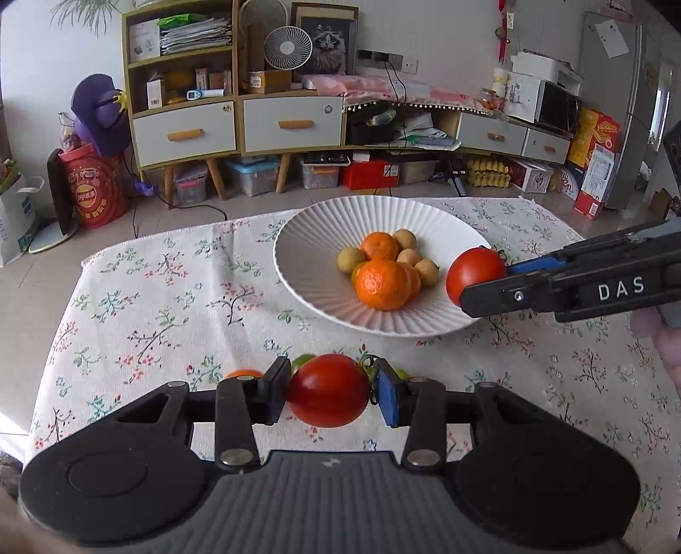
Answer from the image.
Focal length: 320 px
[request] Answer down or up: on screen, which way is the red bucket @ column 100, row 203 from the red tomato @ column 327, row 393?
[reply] up
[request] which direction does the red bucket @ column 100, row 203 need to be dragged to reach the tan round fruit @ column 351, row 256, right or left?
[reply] right
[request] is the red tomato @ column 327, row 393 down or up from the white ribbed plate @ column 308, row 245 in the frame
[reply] down
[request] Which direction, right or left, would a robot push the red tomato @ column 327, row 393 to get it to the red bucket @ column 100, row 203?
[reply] left
